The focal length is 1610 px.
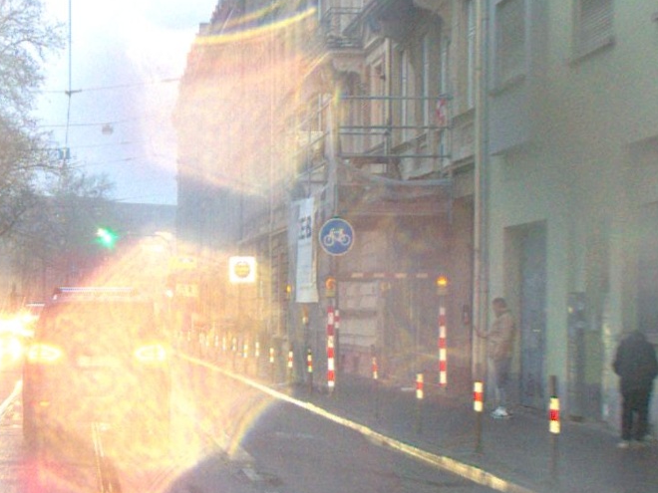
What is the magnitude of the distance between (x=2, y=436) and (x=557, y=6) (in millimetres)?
10859

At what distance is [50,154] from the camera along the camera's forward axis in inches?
1743

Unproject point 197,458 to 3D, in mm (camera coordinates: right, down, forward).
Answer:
(-1466, 2270, 17963)

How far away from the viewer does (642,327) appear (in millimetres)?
19225

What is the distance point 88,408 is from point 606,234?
835 cm

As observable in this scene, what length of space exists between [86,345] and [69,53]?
26606 millimetres

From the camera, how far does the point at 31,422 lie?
18.5 meters

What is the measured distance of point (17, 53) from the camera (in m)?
43.9

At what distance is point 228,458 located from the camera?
60.0ft

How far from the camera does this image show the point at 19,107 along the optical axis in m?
44.0

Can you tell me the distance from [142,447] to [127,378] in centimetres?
79

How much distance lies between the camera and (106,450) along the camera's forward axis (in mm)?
18593

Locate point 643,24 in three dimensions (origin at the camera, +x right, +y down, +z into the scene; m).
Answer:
(3.90, -2.65, 21.08)

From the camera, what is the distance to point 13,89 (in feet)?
145

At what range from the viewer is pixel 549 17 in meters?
24.8

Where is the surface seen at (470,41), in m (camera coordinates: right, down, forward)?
(2.53, -3.56, 30.18)

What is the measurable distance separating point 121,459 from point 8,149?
26748 mm

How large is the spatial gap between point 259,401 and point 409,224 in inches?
278
